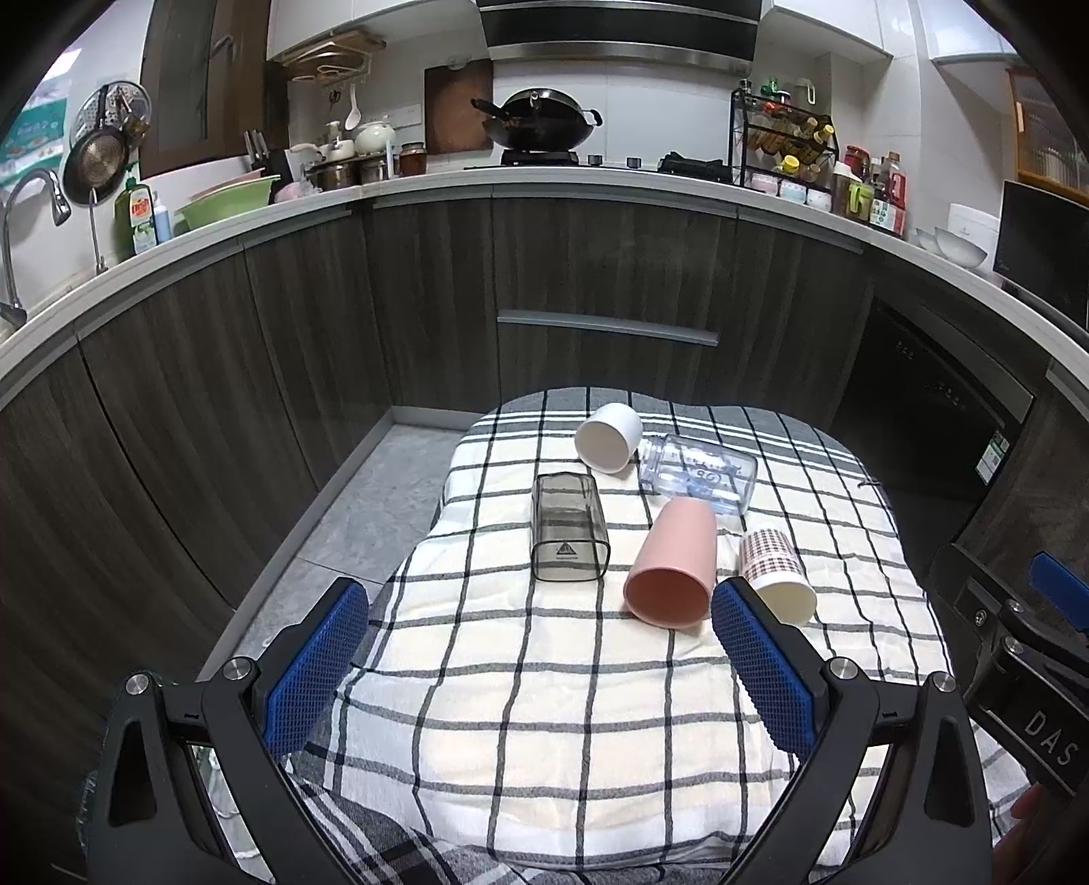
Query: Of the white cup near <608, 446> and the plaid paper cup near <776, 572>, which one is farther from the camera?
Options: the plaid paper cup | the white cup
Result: the white cup
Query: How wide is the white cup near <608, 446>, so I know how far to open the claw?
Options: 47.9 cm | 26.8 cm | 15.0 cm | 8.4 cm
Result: 8.4 cm
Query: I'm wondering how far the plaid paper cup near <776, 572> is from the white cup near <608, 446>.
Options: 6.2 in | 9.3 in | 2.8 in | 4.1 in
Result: 9.3 in
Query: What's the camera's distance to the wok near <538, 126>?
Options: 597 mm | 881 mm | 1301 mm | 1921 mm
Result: 881 mm
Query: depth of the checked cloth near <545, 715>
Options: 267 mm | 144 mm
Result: 267 mm
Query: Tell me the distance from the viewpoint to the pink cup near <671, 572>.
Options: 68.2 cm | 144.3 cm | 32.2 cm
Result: 32.2 cm
